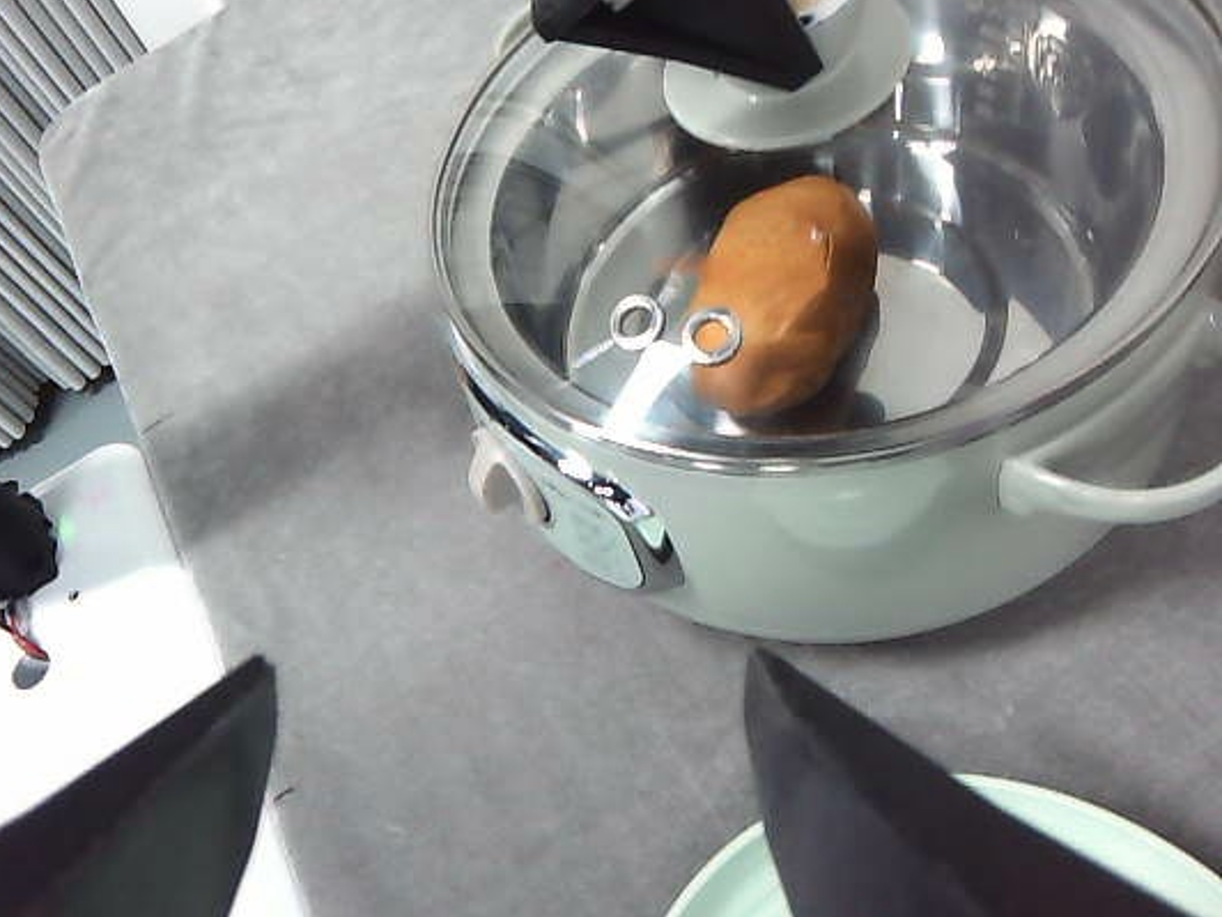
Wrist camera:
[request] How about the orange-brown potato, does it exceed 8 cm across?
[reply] no
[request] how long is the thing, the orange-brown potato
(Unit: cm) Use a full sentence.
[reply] In the real world, the longest dimension of the orange-brown potato is about 8.7 cm.
